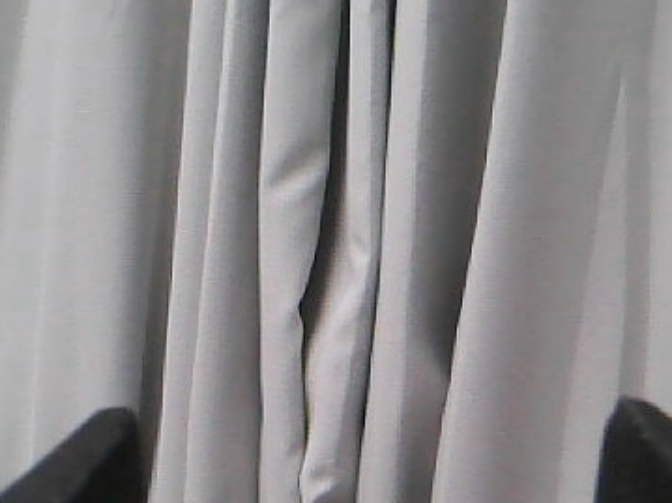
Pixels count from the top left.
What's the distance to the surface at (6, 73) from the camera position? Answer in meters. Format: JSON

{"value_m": 0.82}

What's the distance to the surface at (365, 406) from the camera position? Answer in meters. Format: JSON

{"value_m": 0.62}

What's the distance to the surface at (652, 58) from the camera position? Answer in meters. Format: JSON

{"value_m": 0.60}

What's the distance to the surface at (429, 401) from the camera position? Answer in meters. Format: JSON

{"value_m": 0.61}

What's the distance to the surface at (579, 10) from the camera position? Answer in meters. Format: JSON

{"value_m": 0.58}

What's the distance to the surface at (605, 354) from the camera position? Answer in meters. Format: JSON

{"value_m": 0.60}

